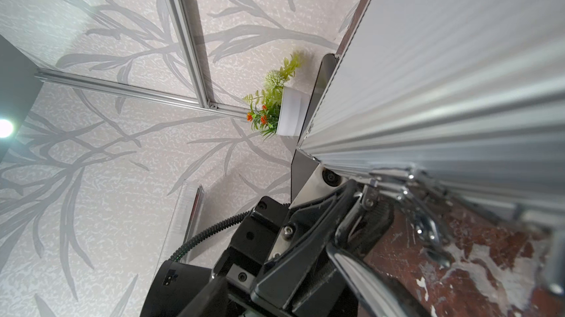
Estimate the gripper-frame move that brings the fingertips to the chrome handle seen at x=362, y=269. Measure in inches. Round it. right by 1, up by 0, forward by 0
